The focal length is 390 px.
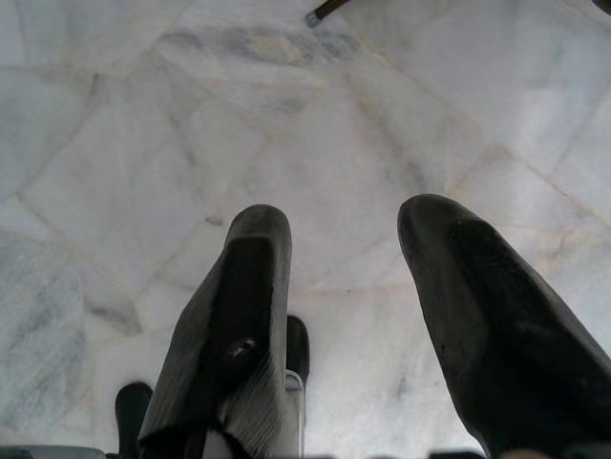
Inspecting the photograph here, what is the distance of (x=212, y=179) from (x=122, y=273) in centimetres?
23.0

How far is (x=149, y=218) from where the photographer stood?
2.283ft

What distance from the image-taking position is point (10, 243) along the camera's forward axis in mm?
708

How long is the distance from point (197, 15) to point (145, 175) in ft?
1.109

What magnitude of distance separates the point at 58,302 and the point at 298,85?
58.4 cm

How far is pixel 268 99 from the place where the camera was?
71.7 centimetres

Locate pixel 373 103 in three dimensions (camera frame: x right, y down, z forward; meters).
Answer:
(0.126, -0.219, 0.702)

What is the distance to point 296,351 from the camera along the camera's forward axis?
615mm

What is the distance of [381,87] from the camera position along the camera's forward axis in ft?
2.318

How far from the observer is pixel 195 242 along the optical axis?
2.239 feet

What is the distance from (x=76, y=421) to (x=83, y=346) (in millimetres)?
120

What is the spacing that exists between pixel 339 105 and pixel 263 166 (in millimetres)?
180

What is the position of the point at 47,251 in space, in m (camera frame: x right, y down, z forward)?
(-0.470, 0.052, 0.699)

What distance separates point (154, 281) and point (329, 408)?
368 mm

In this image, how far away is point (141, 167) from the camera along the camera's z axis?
0.715 m

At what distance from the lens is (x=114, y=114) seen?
74.4 centimetres

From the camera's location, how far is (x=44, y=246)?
2.302 ft

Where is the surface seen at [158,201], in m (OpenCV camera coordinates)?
(-0.266, -0.041, 0.700)
